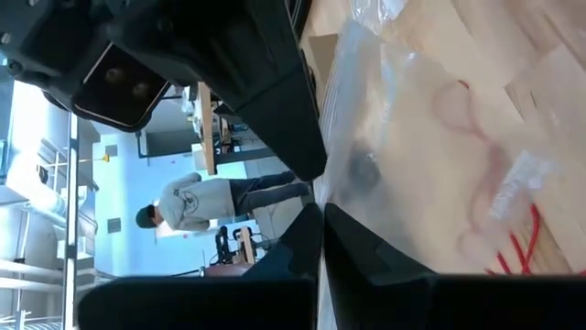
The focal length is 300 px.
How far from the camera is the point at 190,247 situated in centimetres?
439.5

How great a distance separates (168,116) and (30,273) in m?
2.425

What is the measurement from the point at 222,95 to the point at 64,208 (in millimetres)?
4709

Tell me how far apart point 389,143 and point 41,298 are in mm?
4682

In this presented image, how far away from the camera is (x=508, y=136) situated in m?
0.224

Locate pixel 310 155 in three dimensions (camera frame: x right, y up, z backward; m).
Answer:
(0.006, 0.004, -0.103)

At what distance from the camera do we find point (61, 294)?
12.267ft

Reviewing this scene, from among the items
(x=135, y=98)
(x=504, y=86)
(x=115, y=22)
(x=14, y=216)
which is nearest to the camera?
(x=115, y=22)

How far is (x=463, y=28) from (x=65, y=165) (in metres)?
4.781

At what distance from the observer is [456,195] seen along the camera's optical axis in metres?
0.280

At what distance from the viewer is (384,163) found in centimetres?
38.5

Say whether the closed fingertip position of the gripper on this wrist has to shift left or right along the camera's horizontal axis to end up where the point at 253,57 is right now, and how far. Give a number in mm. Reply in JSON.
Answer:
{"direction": "left", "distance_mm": 24}

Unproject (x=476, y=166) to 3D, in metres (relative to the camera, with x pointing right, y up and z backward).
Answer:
(0.157, 0.001, -0.255)

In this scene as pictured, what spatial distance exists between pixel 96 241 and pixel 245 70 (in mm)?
5080

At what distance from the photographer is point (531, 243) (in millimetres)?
218

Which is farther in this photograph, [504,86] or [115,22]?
[504,86]

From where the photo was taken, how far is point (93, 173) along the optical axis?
14.464ft

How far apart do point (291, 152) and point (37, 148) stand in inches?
180.64

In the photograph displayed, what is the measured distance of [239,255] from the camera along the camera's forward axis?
2603 mm

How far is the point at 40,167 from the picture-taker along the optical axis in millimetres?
3517

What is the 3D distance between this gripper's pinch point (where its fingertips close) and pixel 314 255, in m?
0.044

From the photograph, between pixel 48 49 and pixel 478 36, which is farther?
pixel 478 36

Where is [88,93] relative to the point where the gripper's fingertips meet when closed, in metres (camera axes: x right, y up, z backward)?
(-0.107, 0.053, -0.028)

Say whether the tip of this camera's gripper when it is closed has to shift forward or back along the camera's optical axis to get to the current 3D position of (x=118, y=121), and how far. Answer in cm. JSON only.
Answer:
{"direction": "forward", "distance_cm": 4.6}

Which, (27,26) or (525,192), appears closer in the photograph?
(27,26)

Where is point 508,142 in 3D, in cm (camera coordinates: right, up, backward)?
(16.4, 1.9, -22.5)

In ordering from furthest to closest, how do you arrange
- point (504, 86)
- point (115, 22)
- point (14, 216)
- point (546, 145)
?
point (14, 216), point (504, 86), point (546, 145), point (115, 22)
